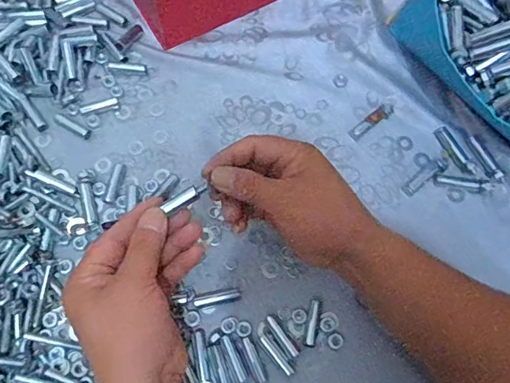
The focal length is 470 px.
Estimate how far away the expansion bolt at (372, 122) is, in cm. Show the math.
Edges: (351, 138), (392, 105)
Real span: about 5.3 cm
Span in pixels = sqrt((392 - 351)^2 + (138 - 105)^2) = 53 px
Depth = focal length * real span / span in pixels = 470 * 5.3 / 53 = 47.0 cm
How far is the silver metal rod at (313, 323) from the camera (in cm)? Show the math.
Edges: (316, 299), (309, 346)
Real span: about 4.1 cm
Span in pixels = sqrt((316 - 309)^2 + (346 - 299)^2) = 48 px
Depth = focal length * real span / span in pixels = 470 * 4.1 / 48 = 40.1 cm
